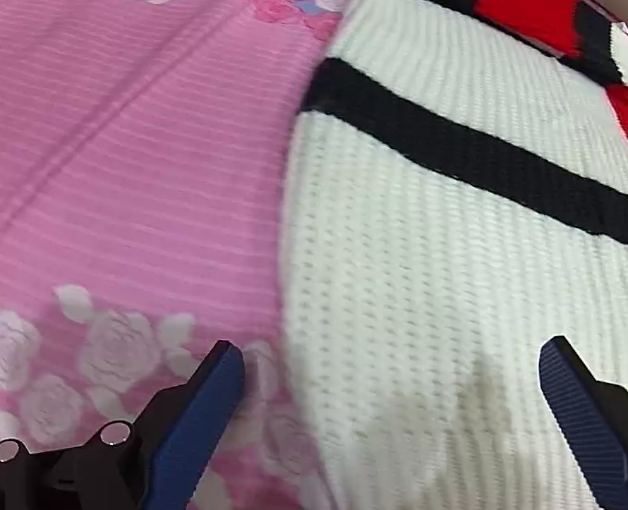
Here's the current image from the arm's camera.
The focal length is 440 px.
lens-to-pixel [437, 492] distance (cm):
11
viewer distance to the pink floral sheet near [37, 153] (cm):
13
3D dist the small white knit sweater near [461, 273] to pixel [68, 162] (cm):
14
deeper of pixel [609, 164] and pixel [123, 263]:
pixel [609, 164]
